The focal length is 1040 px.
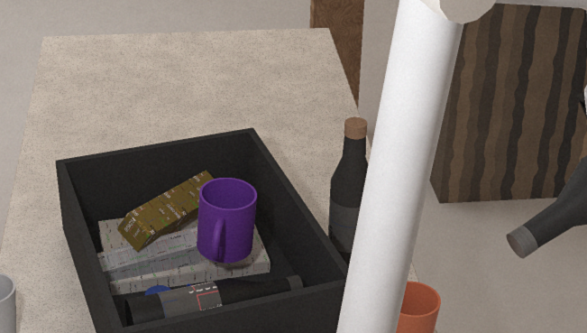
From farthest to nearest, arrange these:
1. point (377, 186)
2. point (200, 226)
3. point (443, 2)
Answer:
point (200, 226) > point (377, 186) > point (443, 2)

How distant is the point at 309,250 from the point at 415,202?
1.709 feet

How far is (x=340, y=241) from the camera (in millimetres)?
1450

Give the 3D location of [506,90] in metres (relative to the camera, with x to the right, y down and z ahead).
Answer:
(0.541, -0.192, 2.654)

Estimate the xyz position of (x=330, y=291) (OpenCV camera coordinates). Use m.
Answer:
(0.045, 0.151, 1.263)

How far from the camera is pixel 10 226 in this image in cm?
156.0

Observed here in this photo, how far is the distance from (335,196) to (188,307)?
254 millimetres

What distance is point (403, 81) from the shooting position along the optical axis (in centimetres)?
83.5

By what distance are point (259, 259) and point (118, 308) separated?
207 mm

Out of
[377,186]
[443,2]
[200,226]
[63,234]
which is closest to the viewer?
[443,2]

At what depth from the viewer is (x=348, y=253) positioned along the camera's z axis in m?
1.456

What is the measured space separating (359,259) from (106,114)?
103.4 cm

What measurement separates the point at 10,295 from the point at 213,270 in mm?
292

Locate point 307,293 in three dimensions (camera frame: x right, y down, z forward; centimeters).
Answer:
(1.6, 15.2, 125.1)

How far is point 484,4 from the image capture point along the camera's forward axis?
805mm

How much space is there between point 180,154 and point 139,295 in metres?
0.236

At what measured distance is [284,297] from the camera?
1243 mm

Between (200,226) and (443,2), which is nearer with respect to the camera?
(443,2)

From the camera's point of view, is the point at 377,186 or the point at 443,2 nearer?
the point at 443,2

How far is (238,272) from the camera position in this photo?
1.461m

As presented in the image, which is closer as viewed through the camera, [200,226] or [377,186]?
[377,186]

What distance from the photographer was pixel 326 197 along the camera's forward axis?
64.82 inches

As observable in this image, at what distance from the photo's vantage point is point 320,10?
287.7 cm
